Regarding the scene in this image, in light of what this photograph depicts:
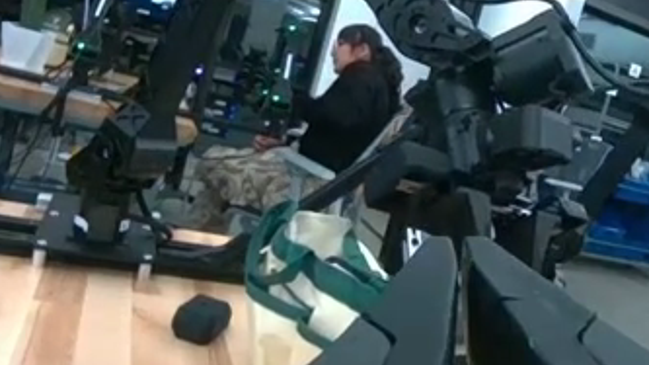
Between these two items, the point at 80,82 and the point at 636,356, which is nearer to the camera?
the point at 636,356

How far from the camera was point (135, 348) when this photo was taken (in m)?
0.566

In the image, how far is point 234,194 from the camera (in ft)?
6.440

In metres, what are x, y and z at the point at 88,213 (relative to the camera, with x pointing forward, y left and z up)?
(0.721, 0.252, -0.033)

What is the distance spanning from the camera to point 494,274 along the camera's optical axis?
0.086 metres

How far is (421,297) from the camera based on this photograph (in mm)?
80

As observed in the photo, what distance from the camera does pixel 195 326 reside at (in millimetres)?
600

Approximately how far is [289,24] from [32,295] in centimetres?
315.3

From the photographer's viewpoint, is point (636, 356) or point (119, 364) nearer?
point (636, 356)

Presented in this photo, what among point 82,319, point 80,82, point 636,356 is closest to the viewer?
point 636,356

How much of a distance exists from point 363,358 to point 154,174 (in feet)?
2.237

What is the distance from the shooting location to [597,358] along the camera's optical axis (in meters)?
0.062

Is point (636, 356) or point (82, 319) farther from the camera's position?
point (82, 319)

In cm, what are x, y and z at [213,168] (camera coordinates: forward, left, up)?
(200.9, 33.5, 4.4)

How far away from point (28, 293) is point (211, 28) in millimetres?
306

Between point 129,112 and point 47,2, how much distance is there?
4.774ft

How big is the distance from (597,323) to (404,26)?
48.4 cm

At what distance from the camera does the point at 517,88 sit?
1.619 feet

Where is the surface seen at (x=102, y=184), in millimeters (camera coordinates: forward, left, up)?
(718, 237, -1)

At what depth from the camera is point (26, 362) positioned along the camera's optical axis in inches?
20.15

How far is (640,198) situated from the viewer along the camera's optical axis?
3.954 meters

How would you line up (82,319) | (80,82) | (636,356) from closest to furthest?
(636,356) → (82,319) → (80,82)
